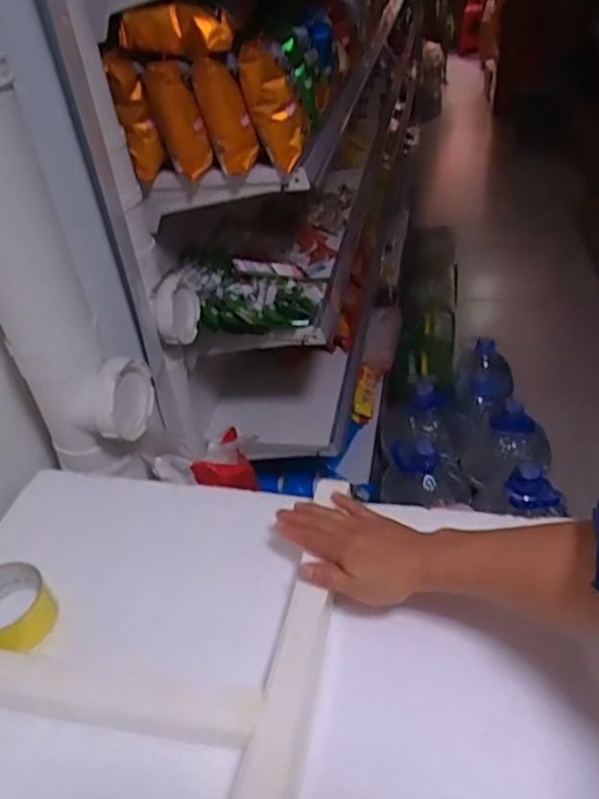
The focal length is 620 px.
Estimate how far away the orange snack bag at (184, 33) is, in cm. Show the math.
Edge pixels: (119, 23), (234, 36)
True size ≈ 16.8 cm
Size in pixels = √((234 − 119)² + (36 − 23)²) = 116 px
Depth = focal length × true size ÷ size in pixels = 620 × 16.8 ÷ 116 = 89.8 cm
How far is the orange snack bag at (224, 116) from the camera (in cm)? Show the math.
Edge pixels: (204, 57), (246, 175)
True size ≈ 19.5 cm
Size in pixels = √((246 − 204)² + (175 − 57)²) = 125 px
Depth = focal length × true size ÷ size in pixels = 620 × 19.5 ÷ 125 = 96.7 cm
